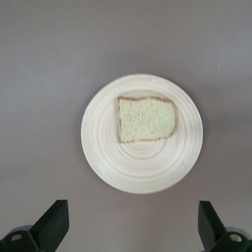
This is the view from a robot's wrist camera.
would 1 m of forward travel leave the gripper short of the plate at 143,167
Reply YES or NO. NO
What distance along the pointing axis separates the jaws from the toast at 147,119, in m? 0.403 m
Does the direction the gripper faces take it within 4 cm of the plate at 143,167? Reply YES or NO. NO
